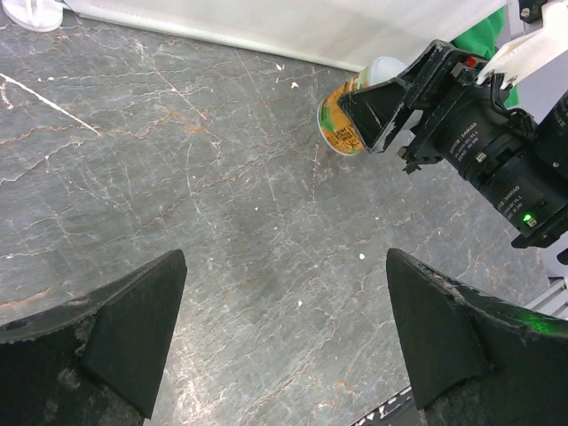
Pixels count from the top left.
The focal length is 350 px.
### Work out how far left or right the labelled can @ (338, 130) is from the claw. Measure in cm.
Right 5.7 cm

